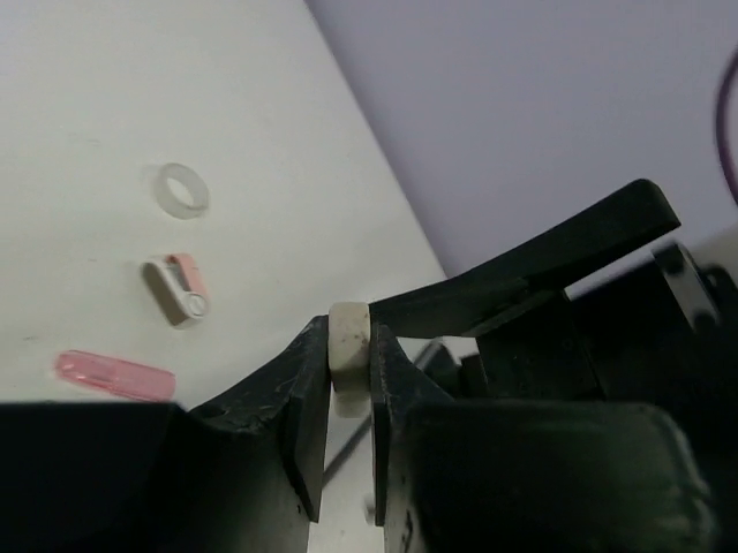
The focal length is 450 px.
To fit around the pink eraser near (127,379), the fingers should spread 0.024m.
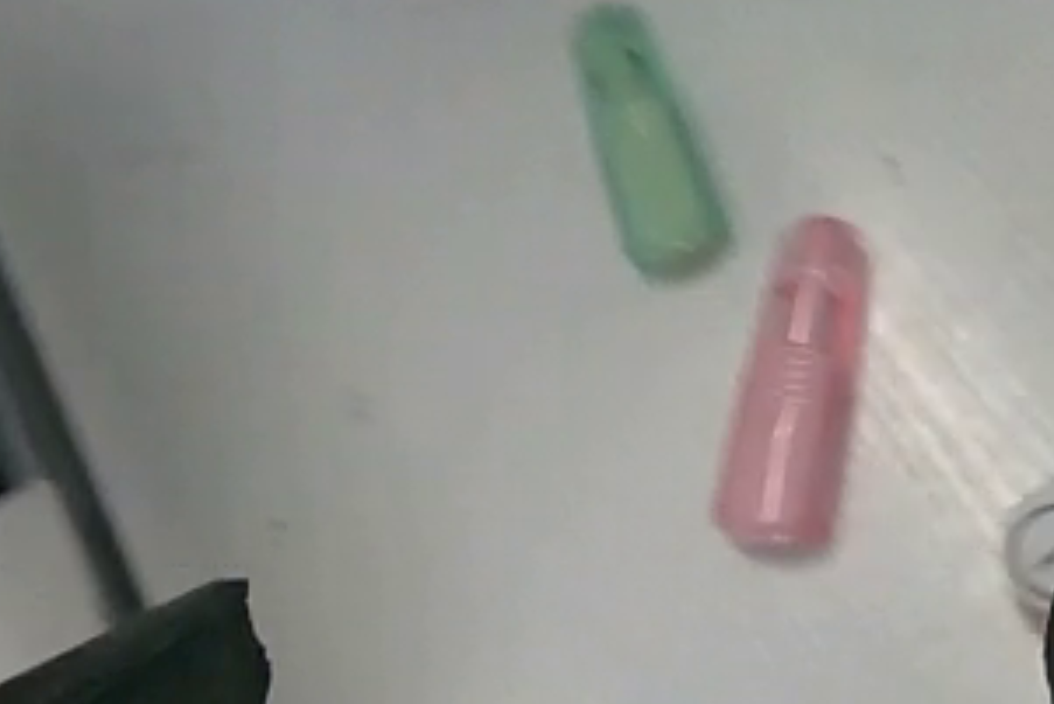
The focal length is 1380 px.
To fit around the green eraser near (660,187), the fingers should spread 0.027m.
